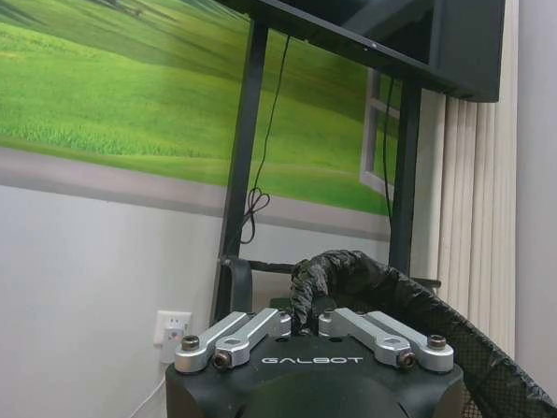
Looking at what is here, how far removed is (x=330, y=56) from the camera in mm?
1172

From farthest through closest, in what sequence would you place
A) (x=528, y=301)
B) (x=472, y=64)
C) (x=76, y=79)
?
1. (x=528, y=301)
2. (x=472, y=64)
3. (x=76, y=79)

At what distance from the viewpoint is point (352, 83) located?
3.939 feet

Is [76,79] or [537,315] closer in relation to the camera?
[76,79]

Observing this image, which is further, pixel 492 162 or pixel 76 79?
pixel 492 162

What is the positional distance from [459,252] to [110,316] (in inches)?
39.13

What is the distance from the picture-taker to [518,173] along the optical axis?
4.182 ft

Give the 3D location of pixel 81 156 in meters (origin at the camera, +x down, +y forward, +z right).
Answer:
(-0.125, 0.885, -0.471)

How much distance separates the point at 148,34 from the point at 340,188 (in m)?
0.684

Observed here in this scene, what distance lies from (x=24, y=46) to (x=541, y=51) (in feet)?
5.128

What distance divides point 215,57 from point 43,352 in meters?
0.850

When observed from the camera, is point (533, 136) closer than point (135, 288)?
No

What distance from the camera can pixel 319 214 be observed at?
1112 mm

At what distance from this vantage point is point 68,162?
873 mm

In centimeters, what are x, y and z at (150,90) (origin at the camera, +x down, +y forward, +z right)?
(-30.6, 95.9, -33.0)

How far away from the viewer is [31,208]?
83.6 cm

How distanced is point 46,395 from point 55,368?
5.7cm

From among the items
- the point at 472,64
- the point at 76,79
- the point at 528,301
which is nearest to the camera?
the point at 76,79

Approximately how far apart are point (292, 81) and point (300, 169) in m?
0.266

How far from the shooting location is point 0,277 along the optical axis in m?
0.803

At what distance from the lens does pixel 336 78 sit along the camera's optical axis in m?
1.179

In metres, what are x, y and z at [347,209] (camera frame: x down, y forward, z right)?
(0.003, 1.151, 0.213)

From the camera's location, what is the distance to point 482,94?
1102mm
